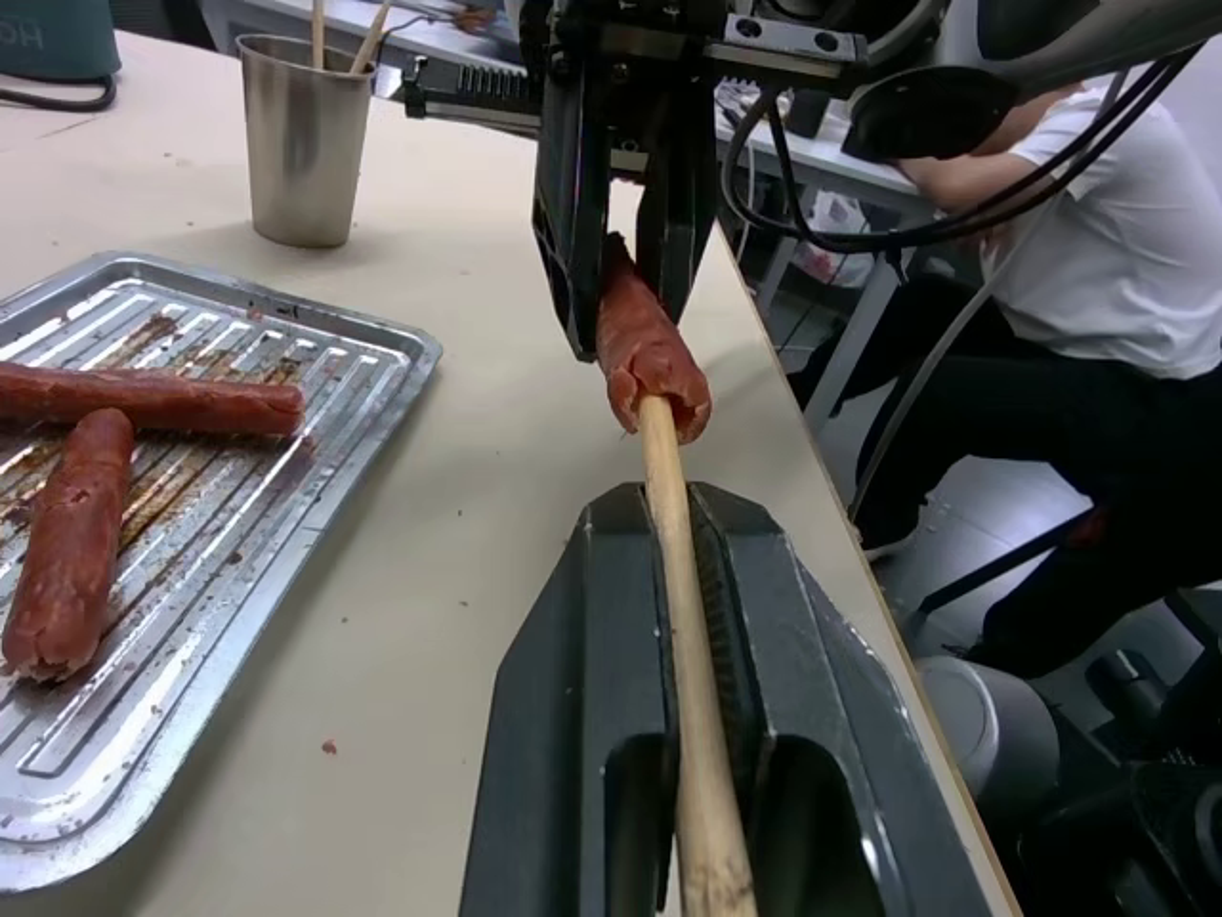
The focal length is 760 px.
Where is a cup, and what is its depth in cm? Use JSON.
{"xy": [302, 138], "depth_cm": 36.1}
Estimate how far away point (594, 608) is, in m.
0.068
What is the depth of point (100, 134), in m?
0.448
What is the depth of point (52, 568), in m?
0.168
